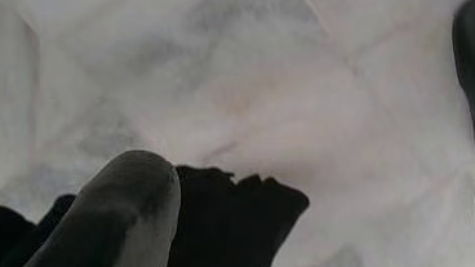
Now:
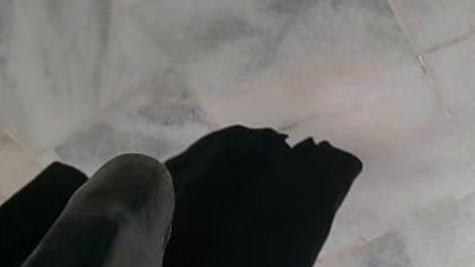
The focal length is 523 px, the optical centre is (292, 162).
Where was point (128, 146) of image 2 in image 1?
[69, 184]
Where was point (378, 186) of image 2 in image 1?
[327, 198]
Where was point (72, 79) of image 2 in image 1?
[6, 119]
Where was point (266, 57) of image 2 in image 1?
[198, 76]
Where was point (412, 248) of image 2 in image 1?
[370, 260]
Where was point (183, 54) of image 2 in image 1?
[115, 82]
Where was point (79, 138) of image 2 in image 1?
[18, 182]
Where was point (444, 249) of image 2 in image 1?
[402, 258]
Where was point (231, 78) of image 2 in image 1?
[165, 101]
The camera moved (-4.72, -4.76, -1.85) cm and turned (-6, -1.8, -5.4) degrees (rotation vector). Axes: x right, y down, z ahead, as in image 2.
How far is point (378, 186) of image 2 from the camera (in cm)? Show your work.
In image 1: (327, 198)
Lens distortion: small
Without the rotation = (327, 198) rotated by (6, 1.8, 5.4) degrees = (342, 147)
Shift in y = 147 − 186 = -39 px
Pixels from centre = 147 − 162 = -15 px
Depth = (focal length × move down − pixels from centre × move ahead) / shift = (523 × (-4.76) − (-15) × (-1.85)) / (-39) = (-2489.48 − 27.75) / (-39) = -2517.23 / (-39) = 64.5 cm
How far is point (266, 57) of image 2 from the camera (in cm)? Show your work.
In image 1: (198, 76)
Lens distortion: small
Without the rotation = (198, 76) rotated by (6, 1.8, 5.4) degrees = (224, 11)
Shift in y = 11 − 57 = -46 px
Pixels from centre = 11 − 162 = -151 px
Depth = (focal length × move down − pixels from centre × move ahead) / shift = (523 × (-4.76) − (-151) × (-1.85)) / (-46) = (-2489.48 − 279.35) / (-46) = -2768.83 / (-46) = 60.2 cm
